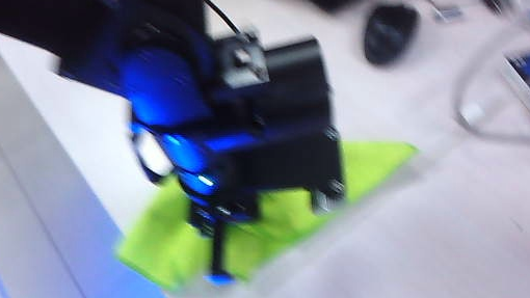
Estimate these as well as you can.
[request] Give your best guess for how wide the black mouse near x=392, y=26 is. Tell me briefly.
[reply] I'd say 54 mm.
